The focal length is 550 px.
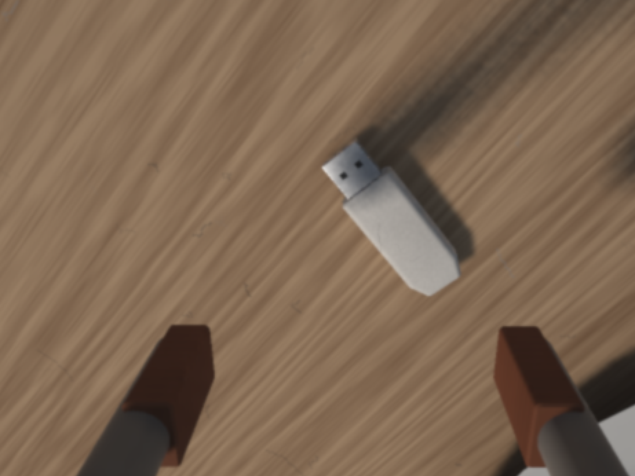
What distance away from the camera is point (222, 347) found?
18.6cm

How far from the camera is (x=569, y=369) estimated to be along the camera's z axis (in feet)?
0.58

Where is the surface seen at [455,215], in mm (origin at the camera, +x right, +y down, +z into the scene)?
(41, -7, 160)

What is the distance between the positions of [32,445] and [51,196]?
99 mm

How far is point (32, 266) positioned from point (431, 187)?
127 millimetres

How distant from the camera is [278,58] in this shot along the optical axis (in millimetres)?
148

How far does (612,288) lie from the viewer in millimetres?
164

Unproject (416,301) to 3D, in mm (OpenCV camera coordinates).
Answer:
(32, 20, 172)

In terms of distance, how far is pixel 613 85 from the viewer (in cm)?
14.2

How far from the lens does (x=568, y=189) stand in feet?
0.50

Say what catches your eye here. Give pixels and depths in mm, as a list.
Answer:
- plug [393, 220]: 154 mm

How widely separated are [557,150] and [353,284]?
0.07 metres

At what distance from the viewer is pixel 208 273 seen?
175mm

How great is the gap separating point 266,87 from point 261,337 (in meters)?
0.08

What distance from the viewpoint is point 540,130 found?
148mm
